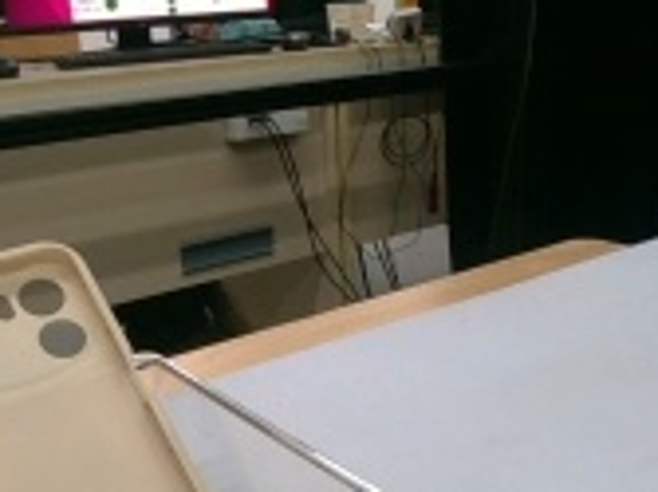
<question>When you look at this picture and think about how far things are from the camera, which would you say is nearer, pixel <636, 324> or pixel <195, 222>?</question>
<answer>Pixel <636, 324></answer>
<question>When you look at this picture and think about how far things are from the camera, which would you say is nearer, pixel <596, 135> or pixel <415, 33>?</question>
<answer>Pixel <596, 135></answer>
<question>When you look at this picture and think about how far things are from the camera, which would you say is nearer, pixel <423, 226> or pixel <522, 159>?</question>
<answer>Pixel <522, 159></answer>
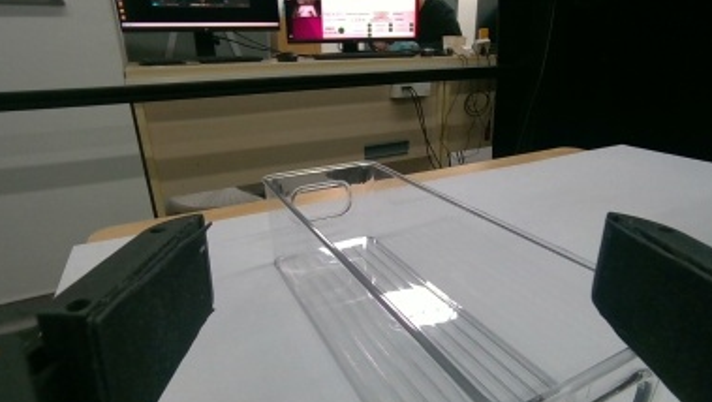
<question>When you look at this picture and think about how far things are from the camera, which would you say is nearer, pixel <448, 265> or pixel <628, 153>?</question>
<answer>Pixel <448, 265></answer>
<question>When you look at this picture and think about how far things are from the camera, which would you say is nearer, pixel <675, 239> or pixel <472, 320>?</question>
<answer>Pixel <675, 239></answer>
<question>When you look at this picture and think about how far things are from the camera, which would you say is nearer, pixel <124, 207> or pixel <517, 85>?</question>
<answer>Pixel <124, 207></answer>
